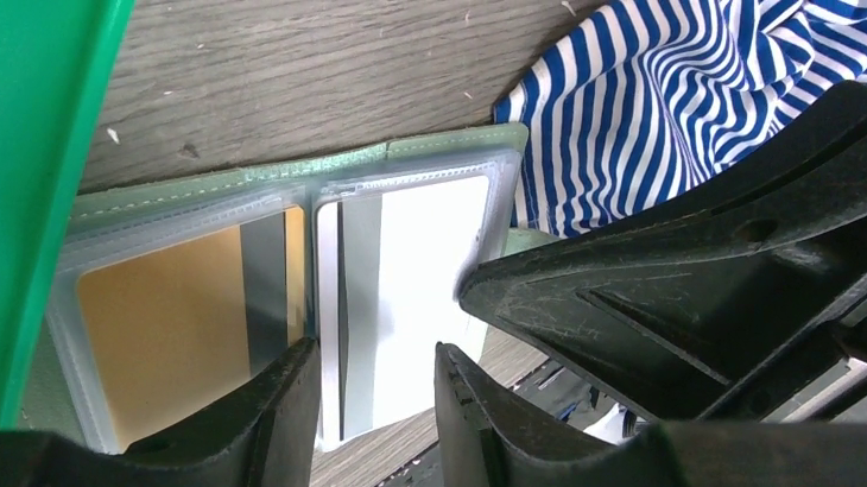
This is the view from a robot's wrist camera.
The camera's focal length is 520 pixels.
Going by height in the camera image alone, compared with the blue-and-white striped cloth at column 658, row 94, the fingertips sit lower.
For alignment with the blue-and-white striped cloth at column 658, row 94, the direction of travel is right.
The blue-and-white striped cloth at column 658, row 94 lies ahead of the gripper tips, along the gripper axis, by 103 millimeters.
